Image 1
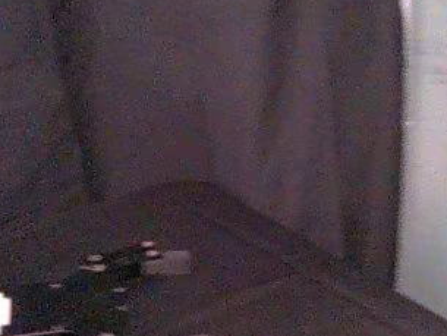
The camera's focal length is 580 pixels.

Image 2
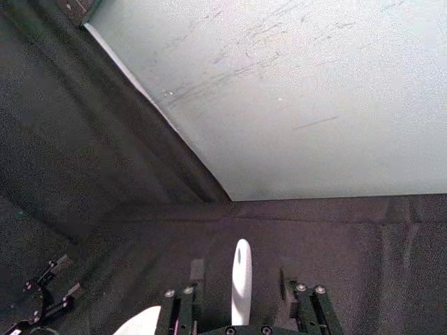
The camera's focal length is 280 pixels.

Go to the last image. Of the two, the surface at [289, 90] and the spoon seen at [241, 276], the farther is the surface at [289, 90].
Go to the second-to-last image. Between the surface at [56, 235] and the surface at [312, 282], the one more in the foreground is the surface at [312, 282].
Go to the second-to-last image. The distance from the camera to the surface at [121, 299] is 40.2 centimeters.
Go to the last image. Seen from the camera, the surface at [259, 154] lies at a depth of 86.2 centimeters.
